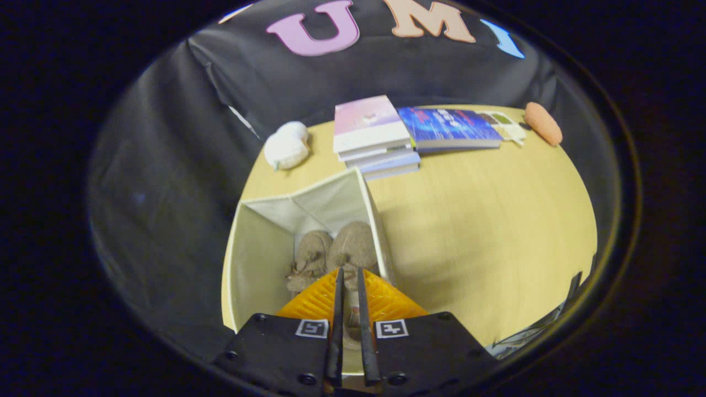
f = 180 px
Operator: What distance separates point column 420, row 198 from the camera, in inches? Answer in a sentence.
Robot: The distance between the lens and point column 420, row 198 is 13.9 in.
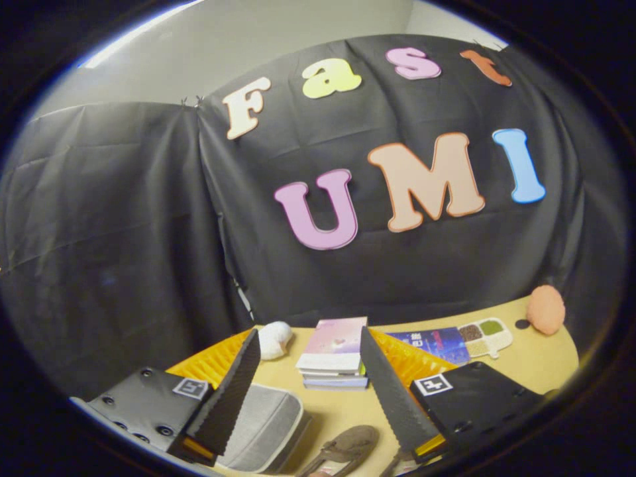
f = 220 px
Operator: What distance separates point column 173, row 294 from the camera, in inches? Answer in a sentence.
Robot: The distance between the lens and point column 173, row 294 is 29.1 in.
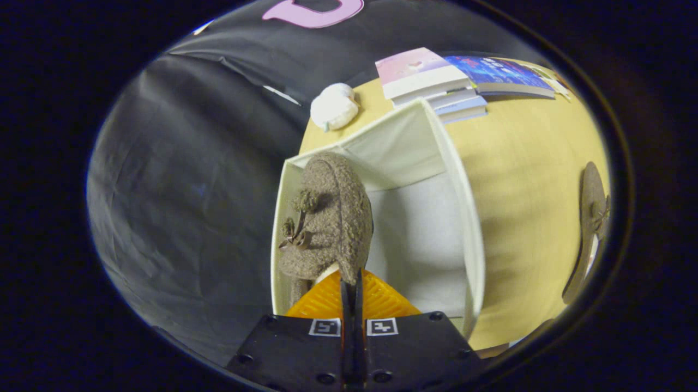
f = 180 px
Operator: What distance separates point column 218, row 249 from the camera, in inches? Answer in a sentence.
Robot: The distance between the lens and point column 218, row 249 is 16.4 in.
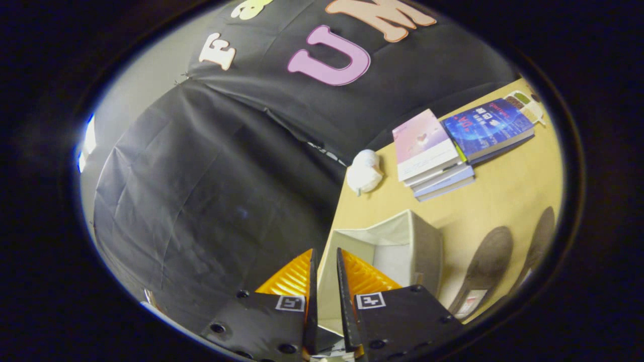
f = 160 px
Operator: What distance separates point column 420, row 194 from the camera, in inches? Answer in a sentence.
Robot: The distance between the lens and point column 420, row 194 is 14.5 in.
